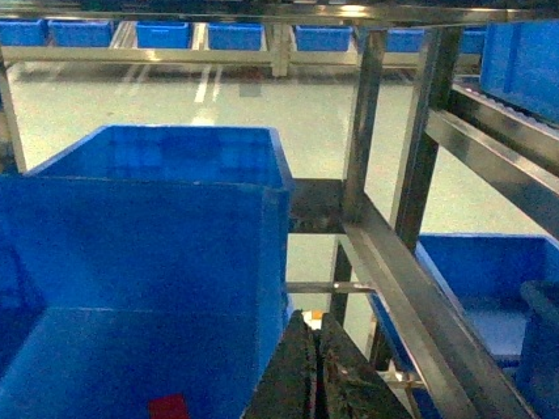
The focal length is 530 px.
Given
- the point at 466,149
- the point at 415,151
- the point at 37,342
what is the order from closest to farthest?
the point at 37,342, the point at 466,149, the point at 415,151

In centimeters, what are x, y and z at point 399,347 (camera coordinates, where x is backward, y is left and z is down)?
(-65.7, -14.9, 17.3)

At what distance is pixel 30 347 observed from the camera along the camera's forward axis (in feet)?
1.750

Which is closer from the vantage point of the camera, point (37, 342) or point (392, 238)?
point (37, 342)

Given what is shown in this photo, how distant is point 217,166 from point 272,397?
3.099 ft

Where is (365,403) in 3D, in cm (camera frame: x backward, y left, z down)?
(-7.4, -1.2, 2.7)

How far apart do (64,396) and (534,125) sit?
2.030 ft

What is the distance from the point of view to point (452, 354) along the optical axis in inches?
23.04

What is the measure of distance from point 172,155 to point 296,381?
0.947 metres

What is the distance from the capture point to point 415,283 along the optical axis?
71.5cm

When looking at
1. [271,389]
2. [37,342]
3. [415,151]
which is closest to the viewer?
[271,389]

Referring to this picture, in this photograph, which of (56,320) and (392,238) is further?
(392,238)

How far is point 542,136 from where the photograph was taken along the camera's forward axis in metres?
0.630

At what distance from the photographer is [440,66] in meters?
0.866

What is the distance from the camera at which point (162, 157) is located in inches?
39.08

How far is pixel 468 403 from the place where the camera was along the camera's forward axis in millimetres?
531

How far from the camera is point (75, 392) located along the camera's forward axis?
1.591ft

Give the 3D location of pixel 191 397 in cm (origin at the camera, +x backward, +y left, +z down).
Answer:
(-48.7, 8.3, 17.7)

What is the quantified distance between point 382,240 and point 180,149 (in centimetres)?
41.3

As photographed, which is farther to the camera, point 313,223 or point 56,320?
point 313,223

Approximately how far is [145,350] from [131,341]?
0.074 ft

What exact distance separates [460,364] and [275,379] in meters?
0.544

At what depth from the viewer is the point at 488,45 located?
0.979 m
